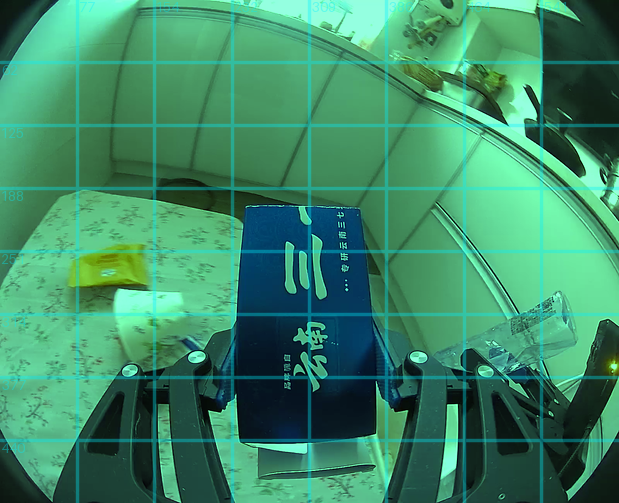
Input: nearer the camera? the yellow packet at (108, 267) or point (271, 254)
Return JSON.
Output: {"answer": "point (271, 254)"}
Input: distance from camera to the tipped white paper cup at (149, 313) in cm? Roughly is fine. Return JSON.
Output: {"answer_cm": 20}
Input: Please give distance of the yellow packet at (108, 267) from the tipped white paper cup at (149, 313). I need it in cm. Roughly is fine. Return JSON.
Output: {"answer_cm": 14}
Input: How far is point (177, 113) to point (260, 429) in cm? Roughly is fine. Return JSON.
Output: {"answer_cm": 95}
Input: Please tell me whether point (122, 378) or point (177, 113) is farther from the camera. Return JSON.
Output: {"answer": "point (177, 113)"}
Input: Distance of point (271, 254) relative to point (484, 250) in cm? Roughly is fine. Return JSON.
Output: {"answer_cm": 67}
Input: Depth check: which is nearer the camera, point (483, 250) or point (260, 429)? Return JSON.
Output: {"answer": "point (260, 429)"}
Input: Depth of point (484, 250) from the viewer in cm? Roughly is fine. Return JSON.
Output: {"answer_cm": 54}
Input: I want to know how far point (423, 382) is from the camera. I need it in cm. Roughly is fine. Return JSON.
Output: {"answer_cm": 6}
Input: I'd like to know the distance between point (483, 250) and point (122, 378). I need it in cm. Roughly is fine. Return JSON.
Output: {"answer_cm": 74}
